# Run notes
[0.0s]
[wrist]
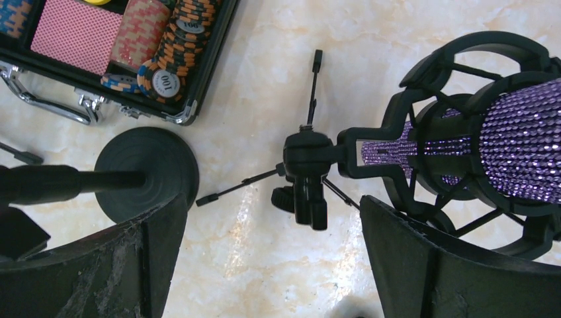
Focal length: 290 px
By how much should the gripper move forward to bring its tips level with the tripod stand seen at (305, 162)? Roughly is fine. Approximately 11 millimetres.
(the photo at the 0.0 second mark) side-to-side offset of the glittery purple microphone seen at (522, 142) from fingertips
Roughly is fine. 96 millimetres to the right to line up with the glittery purple microphone seen at (522, 142).
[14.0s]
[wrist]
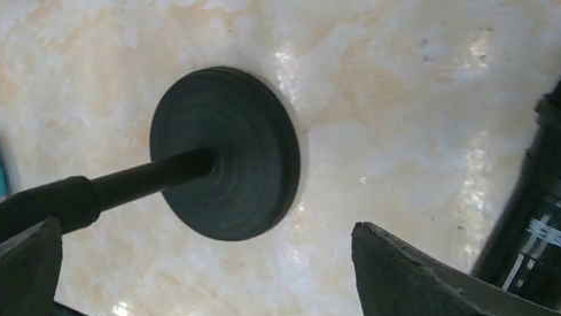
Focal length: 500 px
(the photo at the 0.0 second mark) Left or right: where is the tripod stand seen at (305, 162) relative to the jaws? Right for the tripod stand seen at (305, 162).
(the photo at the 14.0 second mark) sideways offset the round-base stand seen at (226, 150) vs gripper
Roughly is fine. Approximately 9 millimetres to the right.
